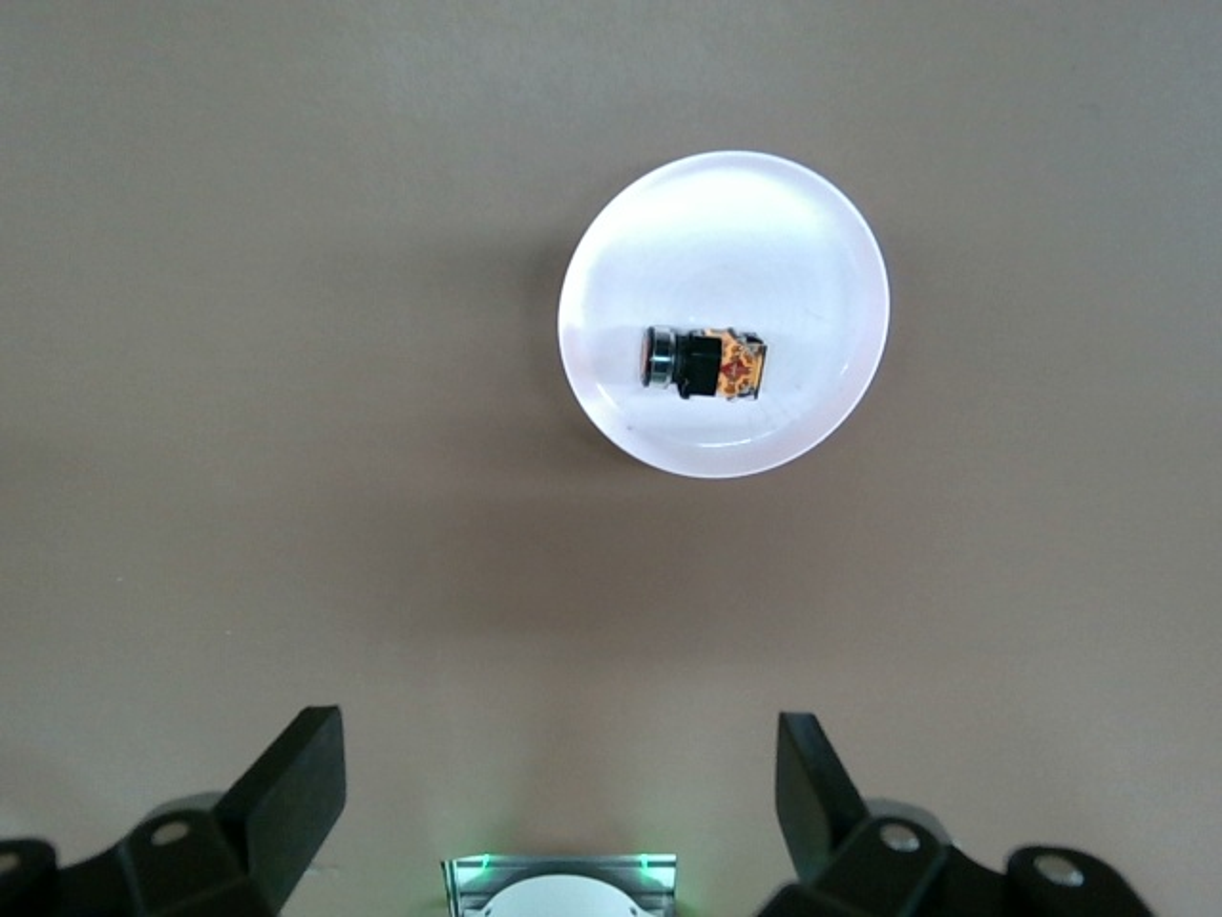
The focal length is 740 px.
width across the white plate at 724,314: 7.2 inches
